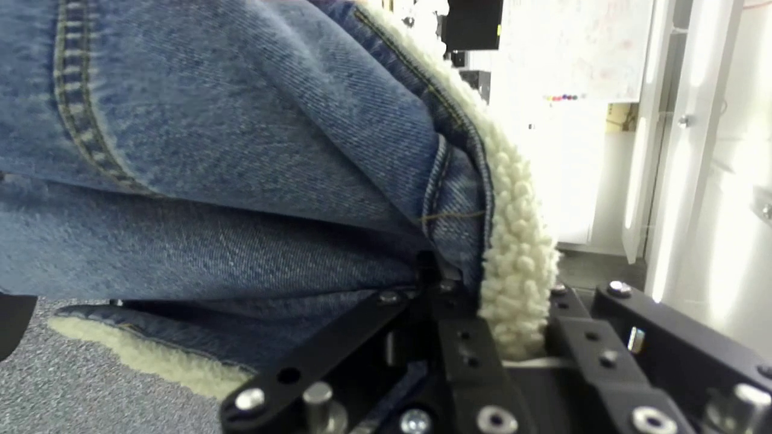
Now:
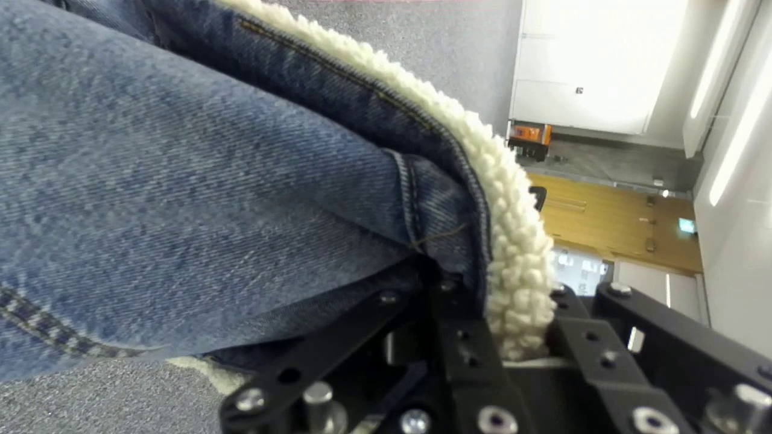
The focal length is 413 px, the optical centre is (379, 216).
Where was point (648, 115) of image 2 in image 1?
[590, 226]
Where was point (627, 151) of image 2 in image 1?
[578, 259]
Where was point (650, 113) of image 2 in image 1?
[591, 224]
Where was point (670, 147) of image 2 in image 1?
[614, 255]
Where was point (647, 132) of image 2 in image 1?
[592, 242]
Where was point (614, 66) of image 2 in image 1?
[552, 184]
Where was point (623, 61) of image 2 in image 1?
[559, 180]
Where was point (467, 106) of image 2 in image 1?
hidden
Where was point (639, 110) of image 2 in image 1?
[580, 221]
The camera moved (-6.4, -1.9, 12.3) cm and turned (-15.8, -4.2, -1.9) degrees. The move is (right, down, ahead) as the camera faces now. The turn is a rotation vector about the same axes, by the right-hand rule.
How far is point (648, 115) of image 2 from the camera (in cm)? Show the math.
Same point in image 1: (590, 226)
Lens distortion: small
With the camera's turn undone = (590, 226) rotated by (15.8, 4.2, 1.9) degrees = (639, 116)
Disparity in x = 639 - 648 = -9 px, too small to triangulate
Depth ~ 588.5 cm
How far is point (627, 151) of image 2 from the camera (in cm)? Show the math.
Same point in image 1: (578, 259)
Lens distortion: small
With the camera's turn undone = (578, 259) rotated by (15.8, 4.2, 1.9) degrees = (619, 151)
Disparity in x = 619 - 627 = -8 px, too small to triangulate
Depth ~ 629.1 cm
